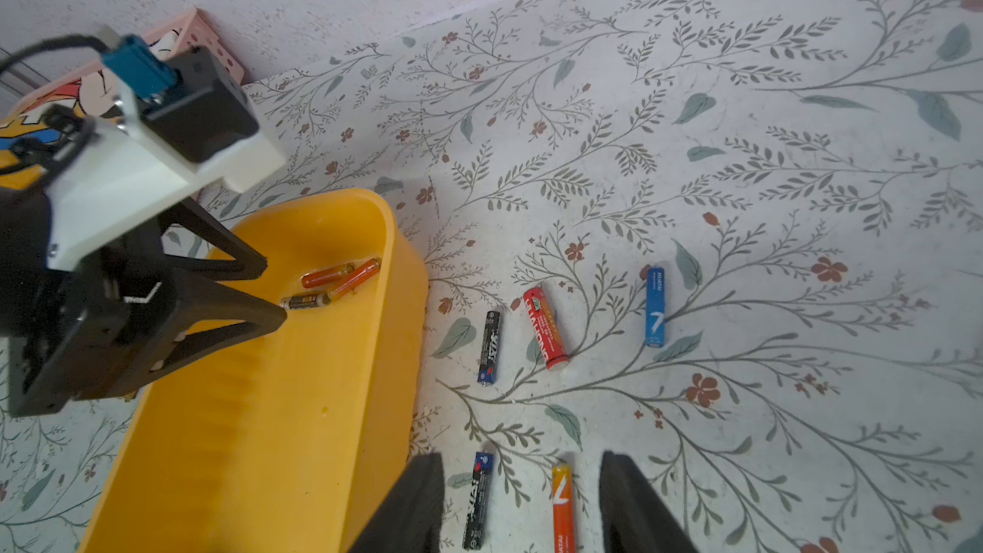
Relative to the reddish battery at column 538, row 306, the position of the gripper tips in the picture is lower.
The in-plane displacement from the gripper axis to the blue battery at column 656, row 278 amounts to 8 cm right and 3 cm down.
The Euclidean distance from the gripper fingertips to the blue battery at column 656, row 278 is 16 cm.
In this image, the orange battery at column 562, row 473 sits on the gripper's right.
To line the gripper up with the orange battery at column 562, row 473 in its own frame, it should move 2 cm right and 10 cm down.
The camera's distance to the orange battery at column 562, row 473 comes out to 20 cm.
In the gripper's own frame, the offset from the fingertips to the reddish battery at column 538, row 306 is 1 cm right, 5 cm down and 14 cm forward.
